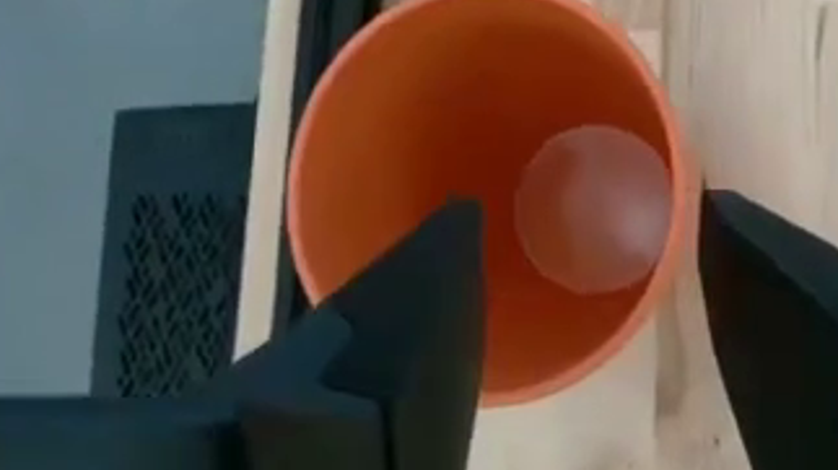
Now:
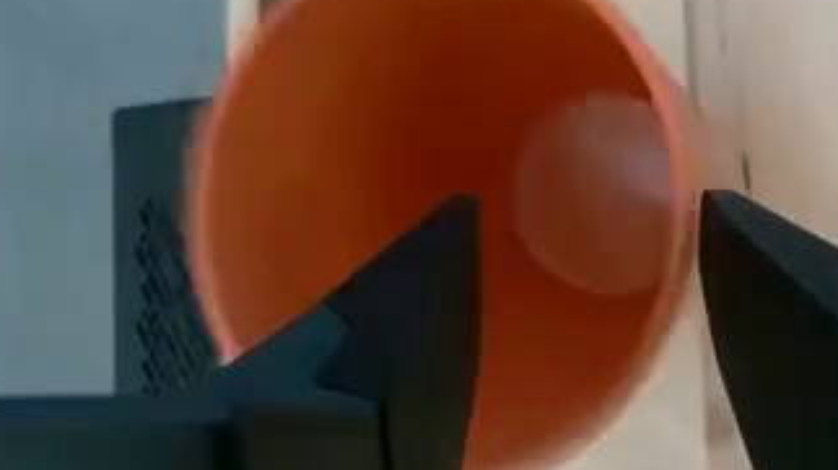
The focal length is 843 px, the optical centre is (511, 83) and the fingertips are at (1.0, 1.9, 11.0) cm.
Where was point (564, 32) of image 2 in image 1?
[583, 67]
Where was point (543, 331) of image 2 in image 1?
[525, 322]
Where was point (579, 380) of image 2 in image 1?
[554, 364]
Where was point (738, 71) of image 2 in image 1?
[701, 105]
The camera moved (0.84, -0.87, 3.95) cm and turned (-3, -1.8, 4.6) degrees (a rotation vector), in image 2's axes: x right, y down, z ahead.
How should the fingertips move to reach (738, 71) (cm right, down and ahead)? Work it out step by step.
Same point in image 1: (701, 105)
Lens distortion: small
Corrected for the turn = (701, 105) rotated by (3, 1.8, -4.6) degrees = (729, 44)
Shift in y = 44 - 71 = -27 px
Pixels from centre = 44 - 83 = -39 px
Depth = (focal length * move down - pixels from centre * move ahead) / shift = (843 * (-0.87) - (-39) * 3.95) / (-27) = (-733.41 - (-154.05)) / (-27) = -579.36 / (-27) = 21.5 cm
Right of the camera = (x - centre x) * depth / focal length = (738 - 511) * 21.5 / 843 = 5.8 cm
Down from the camera = (y - centre y) * depth / focal length = (71 - 83) * 21.5 / 843 = -0.3 cm
From the fingertips = (right, down, depth) - fingertips = (5.8, -0.3, 21.5) - (1.0, 1.9, 11.0) = (4.8, -2.2, 10.5) cm
Between the fingers? no
